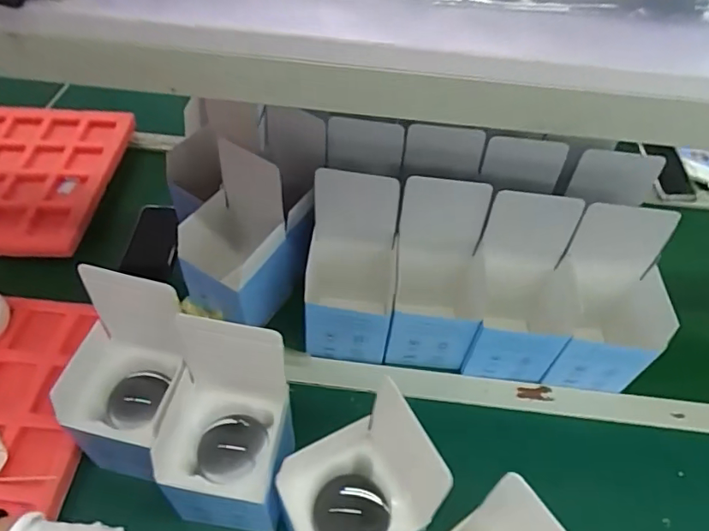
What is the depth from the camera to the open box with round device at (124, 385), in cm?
52.8
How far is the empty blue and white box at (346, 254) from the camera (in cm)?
65.6
